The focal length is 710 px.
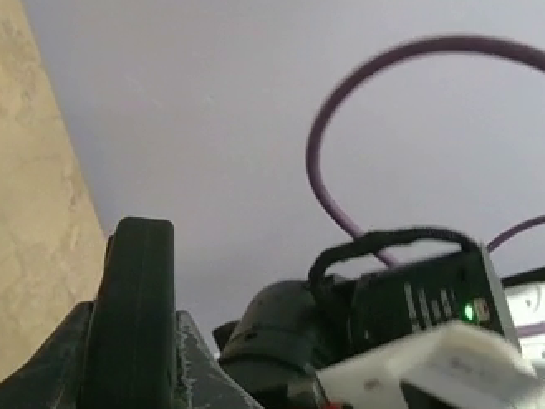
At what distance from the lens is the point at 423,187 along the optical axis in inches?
34.40

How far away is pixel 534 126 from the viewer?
2.794 ft

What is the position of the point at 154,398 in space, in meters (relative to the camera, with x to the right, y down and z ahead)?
(-0.017, 0.027, 0.098)

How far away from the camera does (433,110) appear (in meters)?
0.845

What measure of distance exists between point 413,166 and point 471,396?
679 mm

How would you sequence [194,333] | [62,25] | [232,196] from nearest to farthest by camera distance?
[194,333]
[62,25]
[232,196]

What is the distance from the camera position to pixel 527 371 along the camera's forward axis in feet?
0.671

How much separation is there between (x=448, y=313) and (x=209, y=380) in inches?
9.23

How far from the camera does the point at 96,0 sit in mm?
809

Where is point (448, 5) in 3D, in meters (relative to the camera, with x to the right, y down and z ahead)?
(0.188, -0.218, 0.811)

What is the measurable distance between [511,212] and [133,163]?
1.488ft

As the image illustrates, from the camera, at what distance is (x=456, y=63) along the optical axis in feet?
2.721

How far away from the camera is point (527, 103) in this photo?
33.21 inches

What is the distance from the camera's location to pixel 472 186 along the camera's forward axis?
0.872 meters

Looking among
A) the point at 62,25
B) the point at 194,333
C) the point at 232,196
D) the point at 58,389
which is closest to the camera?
the point at 58,389

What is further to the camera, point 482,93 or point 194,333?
point 482,93

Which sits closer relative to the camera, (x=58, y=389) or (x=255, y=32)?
(x=58, y=389)

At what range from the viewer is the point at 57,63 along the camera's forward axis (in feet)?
2.729

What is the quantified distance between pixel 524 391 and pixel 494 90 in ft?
2.263

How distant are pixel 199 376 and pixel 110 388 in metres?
0.013

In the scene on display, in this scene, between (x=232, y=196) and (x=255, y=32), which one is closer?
(x=255, y=32)

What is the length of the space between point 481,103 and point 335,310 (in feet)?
1.893

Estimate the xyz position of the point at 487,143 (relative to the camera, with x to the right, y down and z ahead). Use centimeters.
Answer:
(24.2, -7.0, 85.7)
